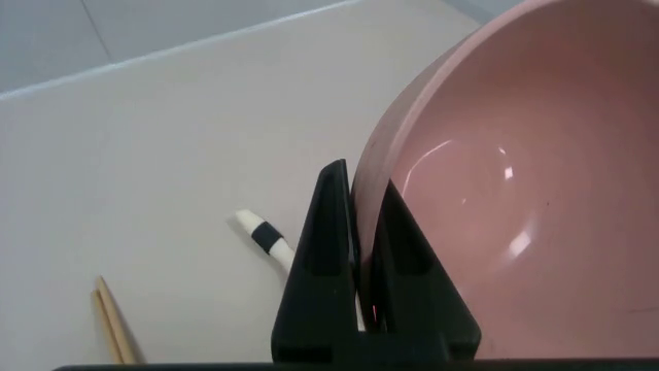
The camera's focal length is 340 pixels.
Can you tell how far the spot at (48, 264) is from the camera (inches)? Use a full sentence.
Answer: In camera coordinates, the spot at (48, 264) has a depth of 12.1 inches.
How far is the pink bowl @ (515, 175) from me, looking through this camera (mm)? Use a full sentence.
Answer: From the viewpoint of this photo, the pink bowl @ (515, 175) is 146 millimeters away.
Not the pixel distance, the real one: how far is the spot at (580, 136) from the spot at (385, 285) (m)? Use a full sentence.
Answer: Taking depth into account, the spot at (580, 136) and the spot at (385, 285) are 0.120 meters apart.
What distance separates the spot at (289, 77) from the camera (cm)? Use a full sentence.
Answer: Relative to the camera, the spot at (289, 77) sits at a depth of 52.9 centimeters.
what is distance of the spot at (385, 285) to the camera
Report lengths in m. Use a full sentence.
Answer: The range from the camera to the spot at (385, 285) is 0.073 meters.
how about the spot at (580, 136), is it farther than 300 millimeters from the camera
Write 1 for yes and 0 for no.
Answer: 0
